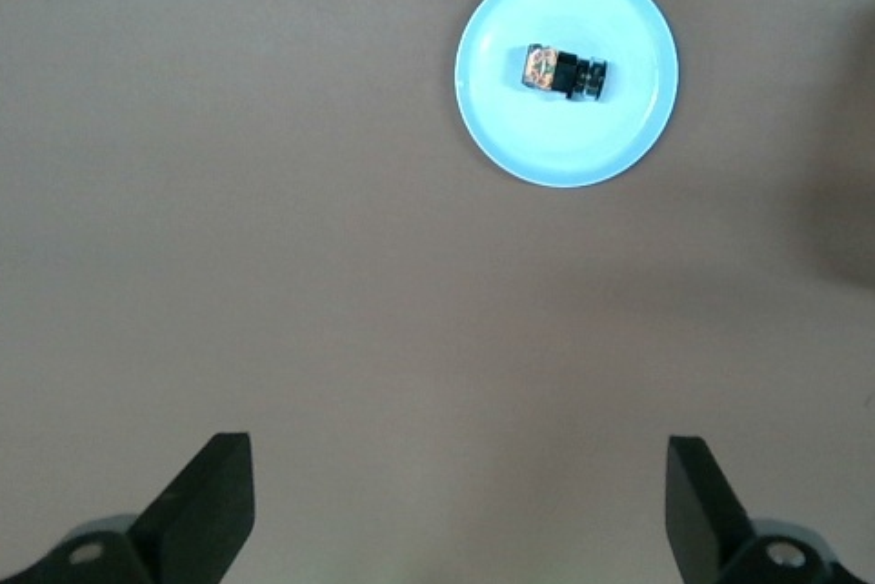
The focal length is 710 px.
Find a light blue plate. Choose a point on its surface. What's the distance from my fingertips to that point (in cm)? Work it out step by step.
Where the fingertips would meet: at (460, 474), depth ≈ 16.4 cm
Light blue plate: at (584, 10), depth ≈ 59.0 cm
Ahead = object depth - fingertip depth = 59.0 - 16.4 = 42.6 cm
Right of the fingertips ≈ 7.8 cm
Down from the fingertips ≈ -22.8 cm
Distance = sqrt(ahead^2 + right^2 + down^2) = sqrt(42.6^2 + 7.8^2 + (-22.8)^2) = 48.9 cm
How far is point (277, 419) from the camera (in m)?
0.673
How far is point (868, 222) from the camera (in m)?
0.625
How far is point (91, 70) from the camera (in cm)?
61.8
